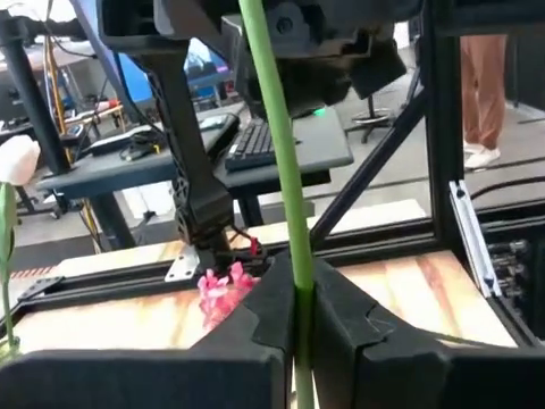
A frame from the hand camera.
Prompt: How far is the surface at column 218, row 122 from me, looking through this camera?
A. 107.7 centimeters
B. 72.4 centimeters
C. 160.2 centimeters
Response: A

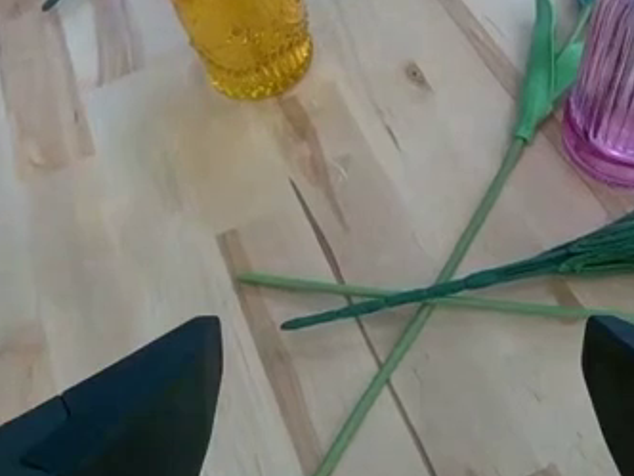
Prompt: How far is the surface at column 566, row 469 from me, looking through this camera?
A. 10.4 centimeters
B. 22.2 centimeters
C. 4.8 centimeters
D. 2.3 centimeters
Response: B

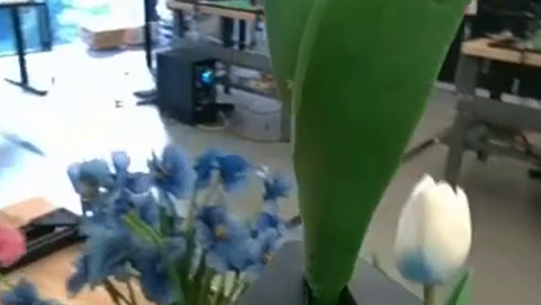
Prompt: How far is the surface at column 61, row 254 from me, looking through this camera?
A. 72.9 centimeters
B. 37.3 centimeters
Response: A

